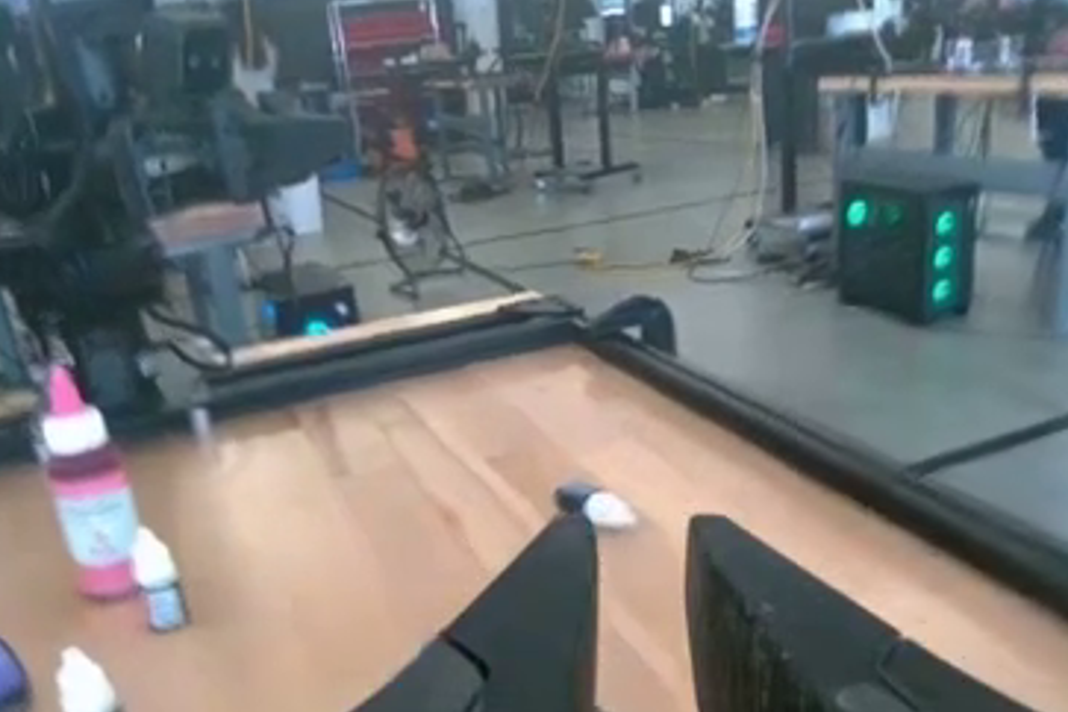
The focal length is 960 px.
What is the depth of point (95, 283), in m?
0.656
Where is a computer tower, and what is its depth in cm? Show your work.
Location: (904, 210)
Endpoints: (900, 315), (908, 174)
Size in the image = sqrt((908 - 900)**2 + (315 - 174)**2) = 141 px
Real size ~ 48.8 cm
Depth = focal length * real size / size in the image = 960 * 48.8 / 141 = 332.3 cm
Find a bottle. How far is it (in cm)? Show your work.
Location: (86, 481)
Endpoints: (55, 369), (121, 595)
Size in the image = sqrt((121 - 55)**2 + (595 - 369)**2) = 235 px
Real size ~ 11.9 cm
Depth = focal length * real size / size in the image = 960 * 11.9 / 235 = 48.6 cm
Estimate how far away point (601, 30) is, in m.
4.343
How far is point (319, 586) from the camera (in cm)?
48.2
